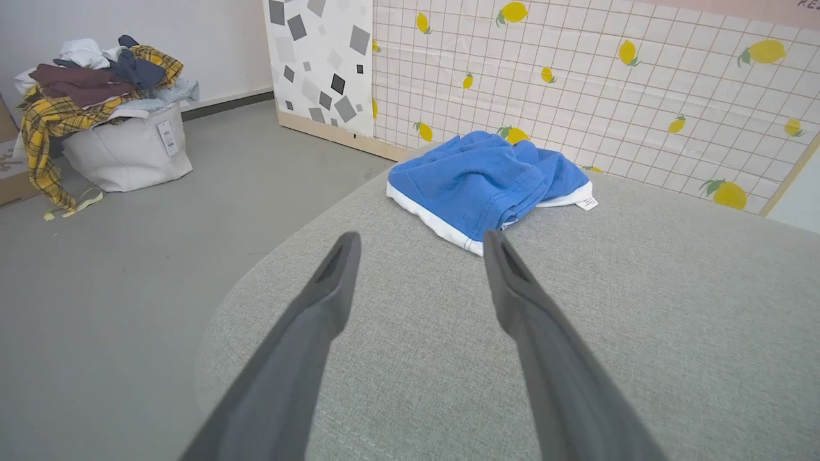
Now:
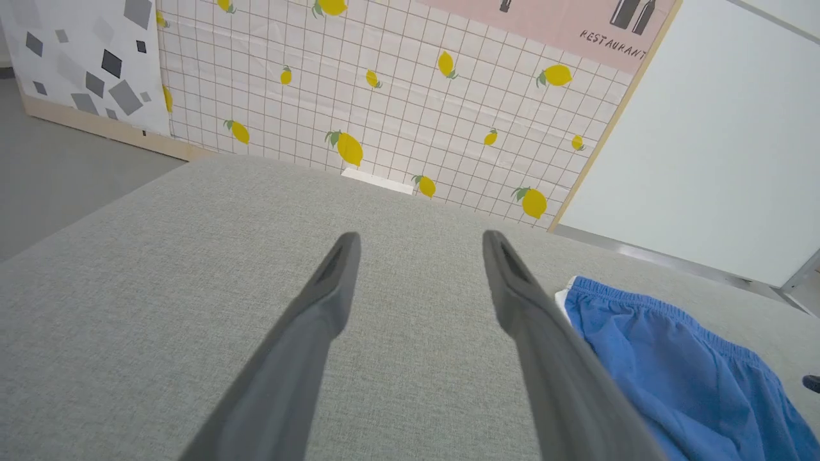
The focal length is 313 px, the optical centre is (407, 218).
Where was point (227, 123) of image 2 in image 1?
[416, 125]
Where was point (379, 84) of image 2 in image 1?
[554, 80]
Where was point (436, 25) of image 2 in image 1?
[618, 16]
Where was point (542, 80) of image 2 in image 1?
[745, 59]
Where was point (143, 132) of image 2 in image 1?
[354, 135]
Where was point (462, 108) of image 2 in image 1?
[644, 95]
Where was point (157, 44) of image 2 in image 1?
[371, 66]
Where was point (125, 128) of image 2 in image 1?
[342, 132]
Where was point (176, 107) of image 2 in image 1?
[379, 114]
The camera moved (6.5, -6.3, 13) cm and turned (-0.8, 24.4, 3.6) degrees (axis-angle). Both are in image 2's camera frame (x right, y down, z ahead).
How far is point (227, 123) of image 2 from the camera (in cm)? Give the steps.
In image 1: (416, 125)
Lens distortion: small
Without the rotation = (416, 125) rotated by (0.8, -24.4, -3.6) degrees = (269, 116)
Shift in x = 269 - 227 = 42 px
Pixels from centre = 269 - 407 = -138 px
Depth = (focal length * move right - pixels from centre * move ahead) / shift = (313 * 6.5 - (-138) * 13) / 42 = (2034.5 - (-1794)) / 42 = 3828.5 / 42 = 91.2 cm
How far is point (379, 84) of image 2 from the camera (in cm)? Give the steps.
In image 1: (554, 80)
Lens distortion: small
Without the rotation = (554, 80) rotated by (0.8, -24.4, -3.6) degrees = (404, 83)
Shift in x = 404 - 379 = 25 px
Pixels from centre = 404 - 407 = -3 px
Depth = (focal length * move right - pixels from centre * move ahead) / shift = (313 * 6.5 - (-3) * 13) / 25 = (2034.5 - (-39)) / 25 = 2073.5 / 25 = 82.9 cm
